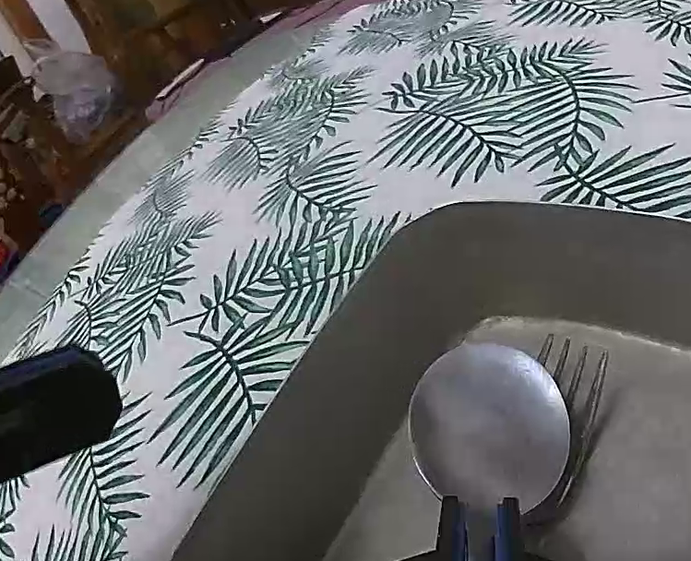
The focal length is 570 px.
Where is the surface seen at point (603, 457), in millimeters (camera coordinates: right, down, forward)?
(75, 51, 148)

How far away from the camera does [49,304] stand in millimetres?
506

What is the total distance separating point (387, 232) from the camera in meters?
0.288

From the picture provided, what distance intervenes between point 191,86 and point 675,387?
1.473 metres

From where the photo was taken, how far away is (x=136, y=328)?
0.359m

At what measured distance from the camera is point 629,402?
15.6cm

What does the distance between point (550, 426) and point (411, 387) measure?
6.3 cm

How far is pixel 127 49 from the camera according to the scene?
1.637 m

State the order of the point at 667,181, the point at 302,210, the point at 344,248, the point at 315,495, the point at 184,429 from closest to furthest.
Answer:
the point at 315,495, the point at 667,181, the point at 184,429, the point at 344,248, the point at 302,210

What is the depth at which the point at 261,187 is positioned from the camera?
409 millimetres

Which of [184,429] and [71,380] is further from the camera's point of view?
[184,429]

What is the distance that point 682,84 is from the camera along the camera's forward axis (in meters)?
0.272

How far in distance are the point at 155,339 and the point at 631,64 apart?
1.112 ft

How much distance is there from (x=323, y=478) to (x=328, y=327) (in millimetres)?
48

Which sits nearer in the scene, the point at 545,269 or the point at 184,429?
the point at 545,269

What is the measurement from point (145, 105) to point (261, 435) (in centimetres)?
175.8

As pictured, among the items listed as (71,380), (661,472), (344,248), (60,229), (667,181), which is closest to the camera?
(71,380)

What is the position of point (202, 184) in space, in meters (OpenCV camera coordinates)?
(-0.128, -0.086, 0.488)

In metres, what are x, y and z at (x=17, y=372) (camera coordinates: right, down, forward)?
(-0.071, 0.016, 0.106)

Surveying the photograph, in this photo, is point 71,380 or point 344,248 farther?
point 344,248

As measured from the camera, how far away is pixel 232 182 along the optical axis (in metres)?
0.451

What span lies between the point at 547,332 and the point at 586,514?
2.74 inches

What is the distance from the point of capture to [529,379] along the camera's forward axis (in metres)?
0.149
